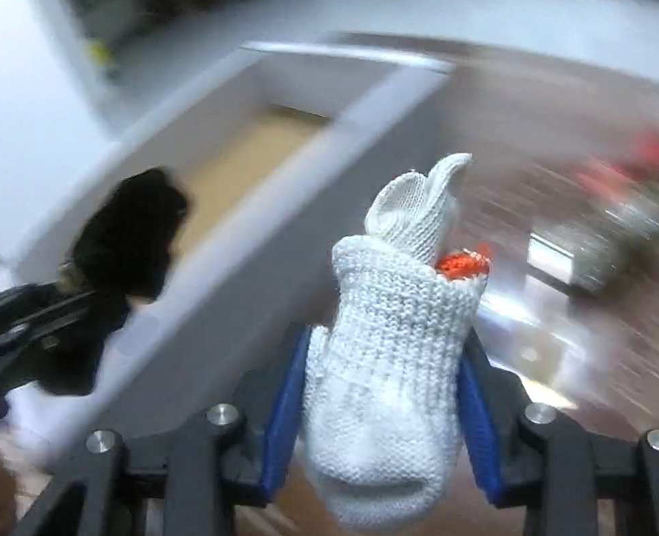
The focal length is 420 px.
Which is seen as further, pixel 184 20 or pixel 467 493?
pixel 184 20

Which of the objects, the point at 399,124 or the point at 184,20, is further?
the point at 184,20

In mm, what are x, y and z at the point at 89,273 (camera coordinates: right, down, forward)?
(-103, 4, 157)

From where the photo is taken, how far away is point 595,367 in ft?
0.79

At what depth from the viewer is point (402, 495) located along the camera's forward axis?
0.321ft

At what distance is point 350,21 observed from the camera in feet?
7.65

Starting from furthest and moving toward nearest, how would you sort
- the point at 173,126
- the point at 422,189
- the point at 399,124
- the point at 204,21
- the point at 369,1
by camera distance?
the point at 204,21
the point at 369,1
the point at 173,126
the point at 399,124
the point at 422,189

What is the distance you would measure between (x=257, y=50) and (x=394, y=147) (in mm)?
315

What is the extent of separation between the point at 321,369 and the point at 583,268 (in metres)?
0.27

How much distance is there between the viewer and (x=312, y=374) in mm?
109

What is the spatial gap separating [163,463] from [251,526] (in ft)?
0.77

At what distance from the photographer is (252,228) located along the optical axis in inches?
11.72

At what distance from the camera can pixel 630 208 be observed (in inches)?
11.90

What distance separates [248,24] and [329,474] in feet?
11.70

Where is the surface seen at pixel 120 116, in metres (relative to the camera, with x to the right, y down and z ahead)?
(-1.553, -1.051, 2.620)

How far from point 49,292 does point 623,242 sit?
0.39 meters

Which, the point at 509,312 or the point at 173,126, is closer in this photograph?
the point at 509,312

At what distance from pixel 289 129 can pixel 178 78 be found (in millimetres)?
2649

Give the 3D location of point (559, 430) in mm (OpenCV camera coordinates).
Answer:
(45, 34, 71)

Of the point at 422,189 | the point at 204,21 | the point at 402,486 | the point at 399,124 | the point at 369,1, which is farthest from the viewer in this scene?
the point at 204,21

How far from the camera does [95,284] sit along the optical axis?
6.29 inches

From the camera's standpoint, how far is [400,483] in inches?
3.80

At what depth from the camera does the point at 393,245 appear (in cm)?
11.6
